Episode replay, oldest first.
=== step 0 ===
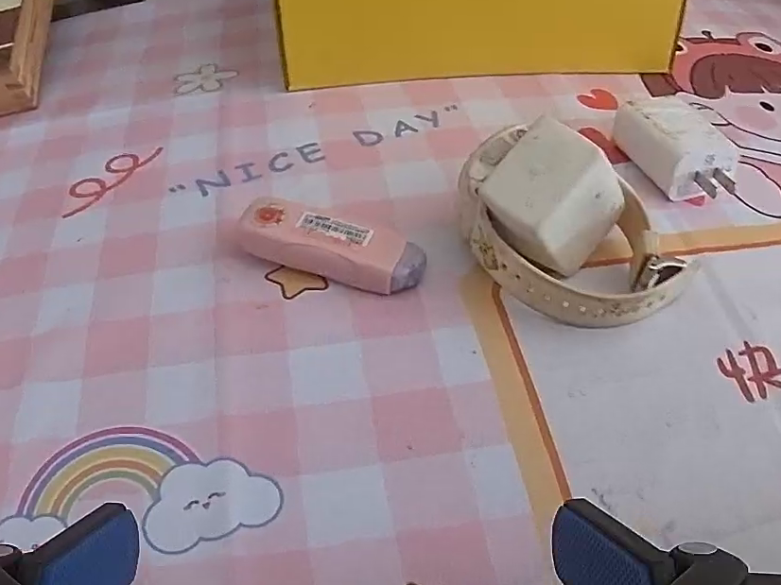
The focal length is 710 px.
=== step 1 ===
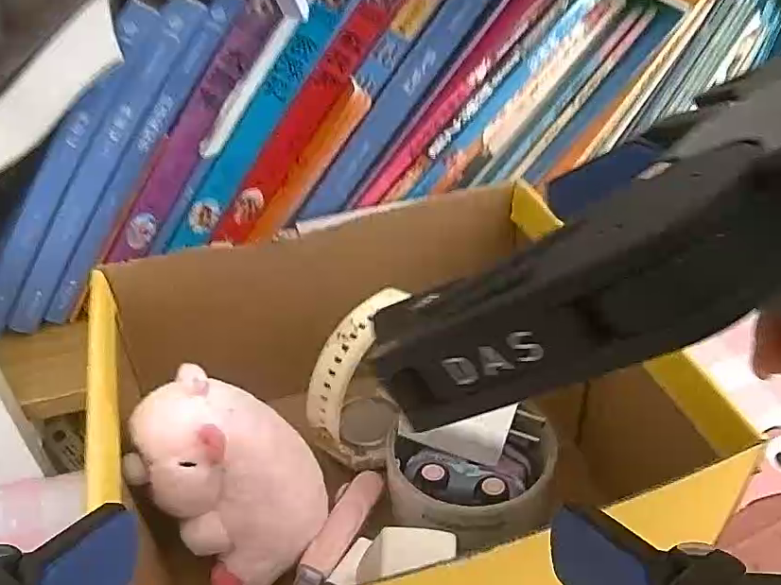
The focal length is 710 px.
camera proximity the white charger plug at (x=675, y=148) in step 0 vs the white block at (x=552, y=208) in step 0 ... The white block.
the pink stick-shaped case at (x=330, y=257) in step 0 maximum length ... 7.7 cm.
